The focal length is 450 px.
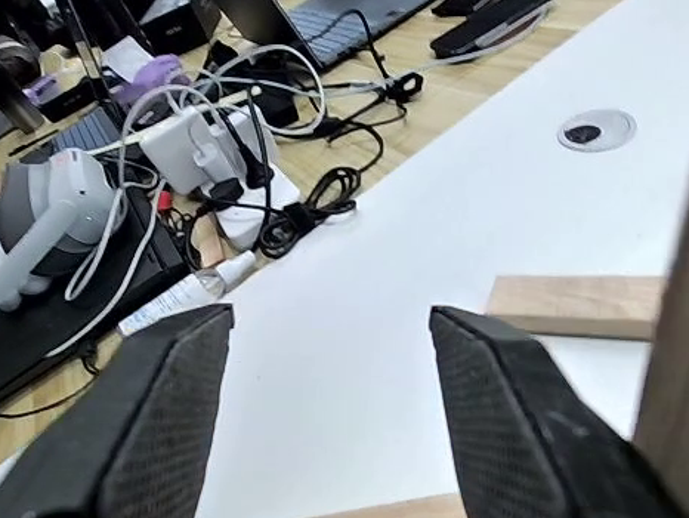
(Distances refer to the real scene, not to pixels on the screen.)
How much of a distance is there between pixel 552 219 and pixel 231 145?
33.6cm

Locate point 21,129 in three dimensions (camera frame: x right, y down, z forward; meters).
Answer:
(-0.826, -0.327, 1.166)

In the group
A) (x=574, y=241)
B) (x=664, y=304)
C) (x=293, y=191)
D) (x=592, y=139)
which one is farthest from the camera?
(x=293, y=191)

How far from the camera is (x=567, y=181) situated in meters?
0.381

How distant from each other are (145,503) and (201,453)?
22 millimetres

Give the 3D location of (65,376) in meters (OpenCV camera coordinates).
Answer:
(-0.284, 0.120, 0.441)

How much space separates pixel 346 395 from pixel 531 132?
0.305 meters

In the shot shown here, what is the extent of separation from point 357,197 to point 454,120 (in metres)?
0.146

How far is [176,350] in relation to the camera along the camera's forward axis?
0.071m

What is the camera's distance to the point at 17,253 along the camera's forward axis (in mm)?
463

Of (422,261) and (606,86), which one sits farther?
(606,86)

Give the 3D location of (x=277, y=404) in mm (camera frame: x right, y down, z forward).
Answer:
(-51, 109, 325)

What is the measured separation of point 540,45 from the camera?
559mm

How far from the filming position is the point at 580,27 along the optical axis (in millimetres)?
551

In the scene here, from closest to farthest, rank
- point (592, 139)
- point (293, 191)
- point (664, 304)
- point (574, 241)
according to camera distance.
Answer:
point (664, 304), point (574, 241), point (592, 139), point (293, 191)

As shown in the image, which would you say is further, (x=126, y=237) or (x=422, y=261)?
(x=126, y=237)

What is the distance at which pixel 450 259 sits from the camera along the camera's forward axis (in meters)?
0.366

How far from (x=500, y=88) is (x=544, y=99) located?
2.92 inches

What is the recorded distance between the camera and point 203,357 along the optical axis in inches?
3.26

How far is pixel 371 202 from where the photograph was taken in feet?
1.480

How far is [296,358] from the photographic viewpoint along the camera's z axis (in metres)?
0.349

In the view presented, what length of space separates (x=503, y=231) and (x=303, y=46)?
1.552 ft

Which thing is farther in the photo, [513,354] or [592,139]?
[592,139]
